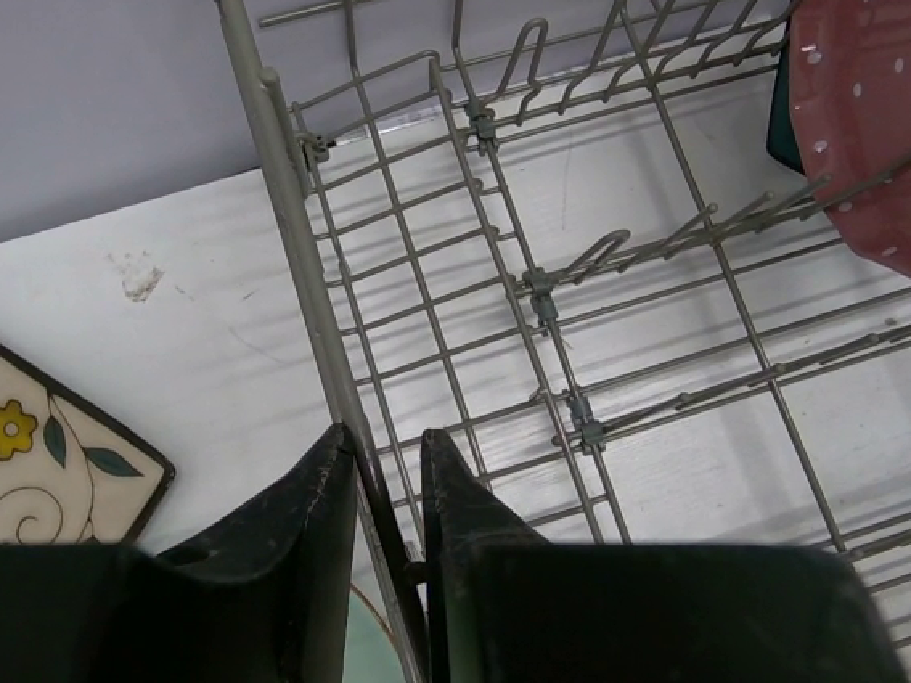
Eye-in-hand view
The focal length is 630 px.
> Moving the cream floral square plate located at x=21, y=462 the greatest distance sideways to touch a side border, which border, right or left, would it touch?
Right.
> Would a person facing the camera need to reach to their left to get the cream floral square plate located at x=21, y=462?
No.
